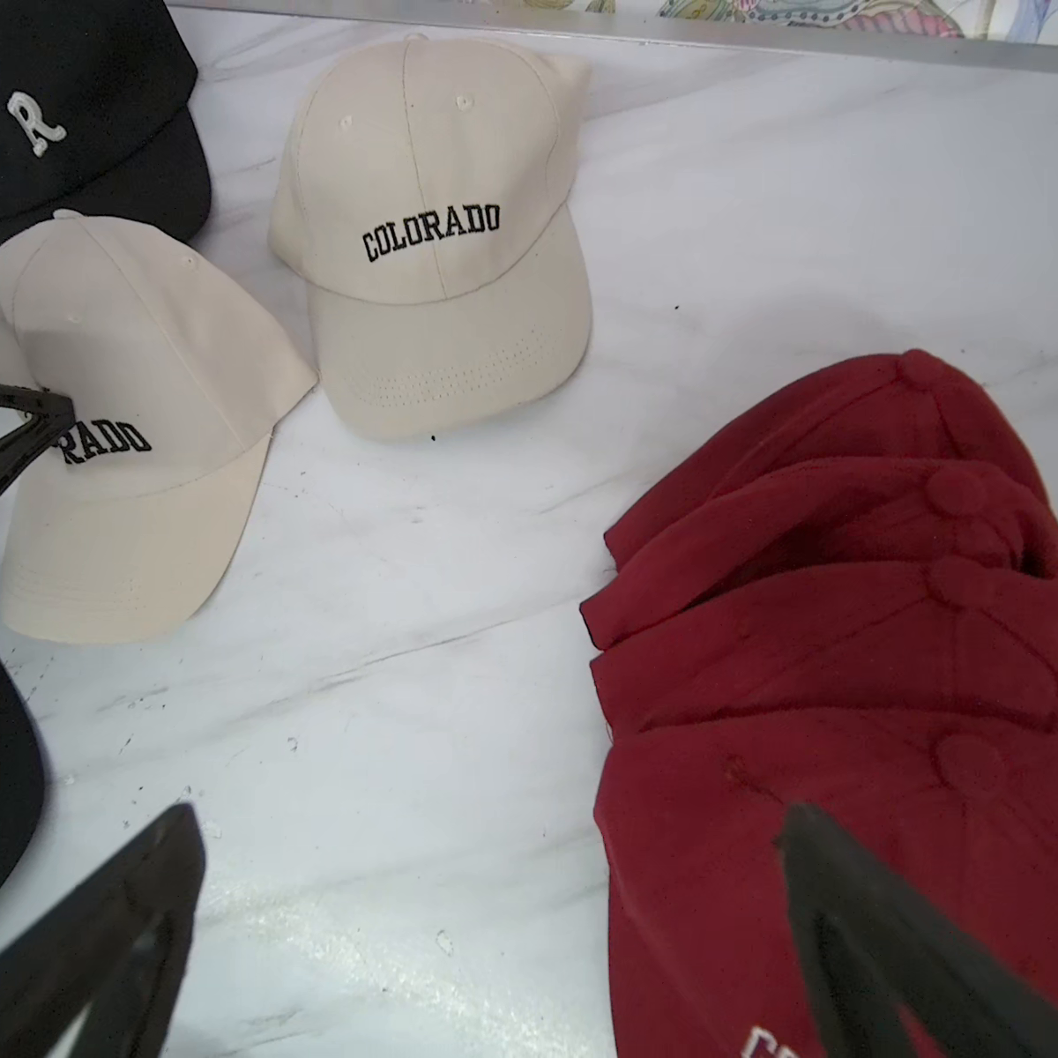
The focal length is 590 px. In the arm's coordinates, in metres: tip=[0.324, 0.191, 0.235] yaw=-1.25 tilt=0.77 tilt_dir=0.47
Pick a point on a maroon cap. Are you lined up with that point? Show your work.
Maroon cap: pixel (853, 509)
Spot straight below the gripper: (557, 748)
Gap right in the image ~ 0.112 m
Gap up in the image ~ 0.082 m
Image right, in the arm's axes = (cos(yaw), sin(yaw)) = (cos(-1.25), sin(-1.25)) = (0.315, -0.949)
Image up, in the arm's axes = (-sin(yaw), cos(yaw)) = (0.949, 0.315)
Move = gap right * image right + gap up * image up = 0.112 * (0.315, -0.949) + 0.082 * (0.949, 0.315) = (0.113, -0.080) m
Target = tip + move = (0.324, 0.191) + (0.113, -0.080) = (0.437, 0.111) m
Length of the move = sqrt(0.113**2 + (-0.080)**2) = 0.138 m
Lined up (within 0.02 m)? 0.138 >= 0.02, so no
